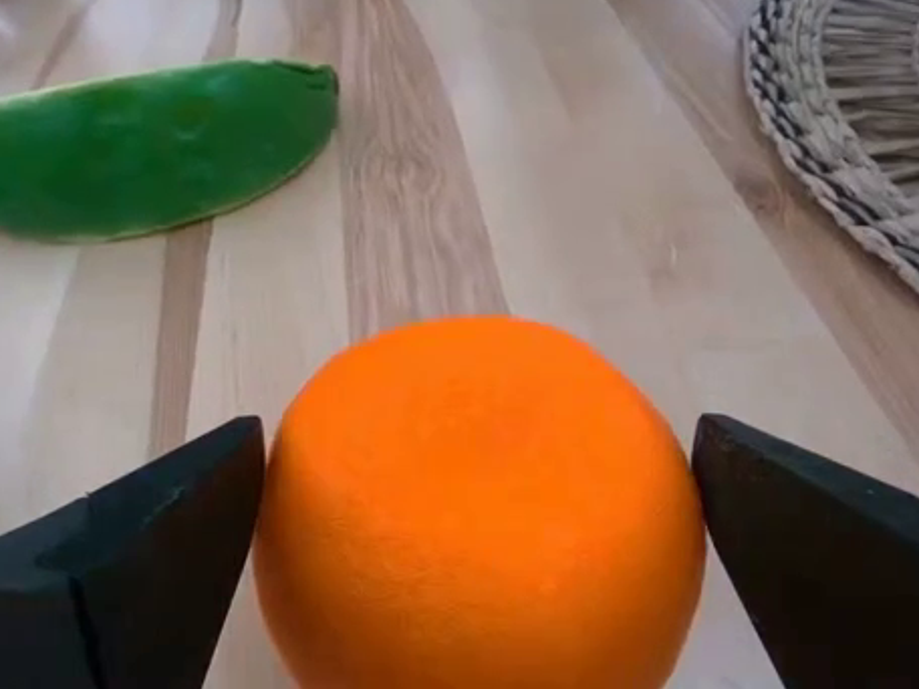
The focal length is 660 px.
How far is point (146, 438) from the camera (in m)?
0.169
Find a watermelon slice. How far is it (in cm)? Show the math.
Position in the image: (129, 148)
Endpoints: (119, 76), (145, 233)
Apparent span = sqrt((145 - 119)^2 + (233 - 76)^2) = 159 px
Real span: about 4.9 cm
Distance = focal length * real span / apparent span = 660 * 4.9 / 159 = 20.3 cm
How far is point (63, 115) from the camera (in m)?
0.192
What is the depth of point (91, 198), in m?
0.206
